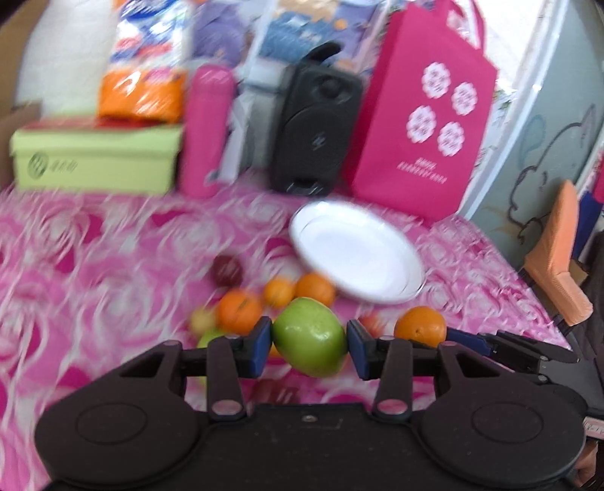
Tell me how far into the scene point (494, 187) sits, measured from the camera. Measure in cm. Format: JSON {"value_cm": 78.3}
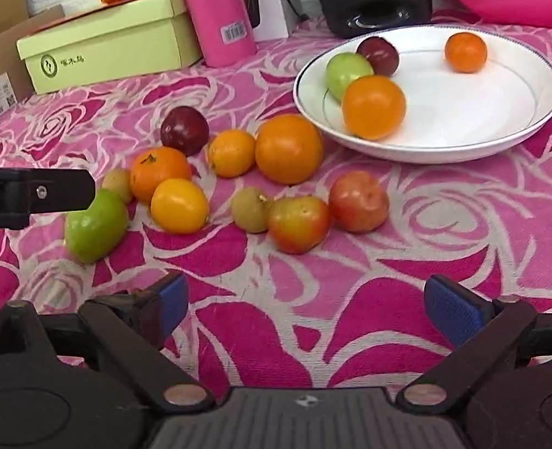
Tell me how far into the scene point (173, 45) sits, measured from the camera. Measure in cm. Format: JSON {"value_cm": 41.8}
